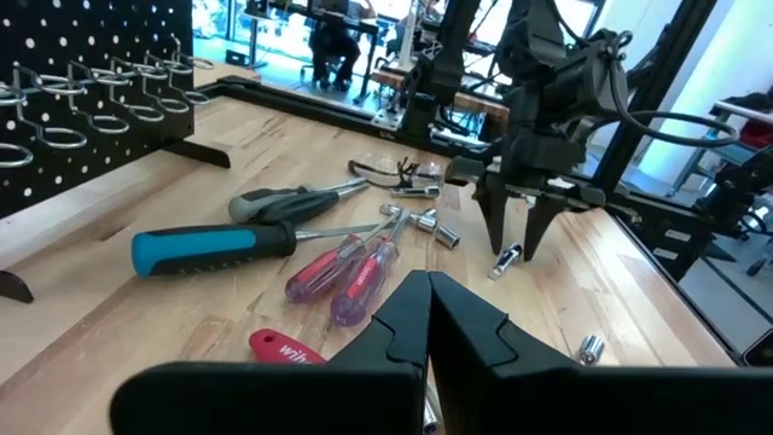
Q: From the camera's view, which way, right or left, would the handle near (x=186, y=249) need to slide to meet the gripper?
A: right
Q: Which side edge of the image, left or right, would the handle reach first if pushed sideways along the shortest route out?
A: left
